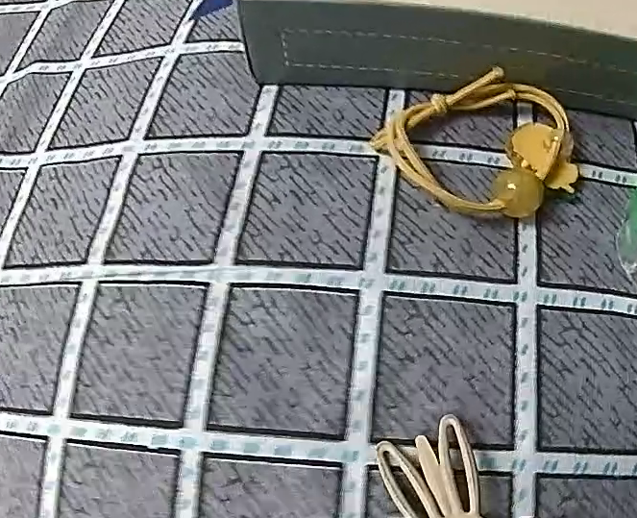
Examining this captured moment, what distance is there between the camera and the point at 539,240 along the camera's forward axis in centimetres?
16.4

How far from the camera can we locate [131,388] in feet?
0.515

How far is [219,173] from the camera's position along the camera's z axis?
0.186 meters

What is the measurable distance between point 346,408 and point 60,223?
11.4cm

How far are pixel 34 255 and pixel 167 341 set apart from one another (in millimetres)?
63

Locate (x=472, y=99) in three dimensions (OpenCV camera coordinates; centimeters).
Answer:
(4.7, -5.3, 18.4)

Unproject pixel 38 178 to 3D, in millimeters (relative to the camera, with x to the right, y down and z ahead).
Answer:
(-102, -33, 197)

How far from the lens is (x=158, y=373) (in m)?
0.158

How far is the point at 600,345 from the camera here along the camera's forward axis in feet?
0.484

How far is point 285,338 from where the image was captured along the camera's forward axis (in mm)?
158

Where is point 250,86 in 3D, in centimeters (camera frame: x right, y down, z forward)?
(-2.6, -6.0, 20.1)

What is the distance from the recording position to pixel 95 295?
0.172 meters

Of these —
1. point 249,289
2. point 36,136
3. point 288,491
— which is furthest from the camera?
point 36,136

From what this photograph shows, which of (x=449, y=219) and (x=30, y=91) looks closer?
(x=449, y=219)

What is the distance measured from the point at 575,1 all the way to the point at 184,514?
0.228 metres

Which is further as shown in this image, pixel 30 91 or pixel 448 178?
pixel 30 91

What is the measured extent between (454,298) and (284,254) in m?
0.050

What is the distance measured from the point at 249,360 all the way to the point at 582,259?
3.88 inches

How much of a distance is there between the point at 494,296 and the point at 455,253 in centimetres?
1.7

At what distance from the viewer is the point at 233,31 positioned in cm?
21.5

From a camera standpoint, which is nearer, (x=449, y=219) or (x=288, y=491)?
(x=288, y=491)

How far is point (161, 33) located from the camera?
22.1 cm

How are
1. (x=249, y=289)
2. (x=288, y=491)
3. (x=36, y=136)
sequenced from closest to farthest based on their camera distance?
1. (x=288, y=491)
2. (x=249, y=289)
3. (x=36, y=136)
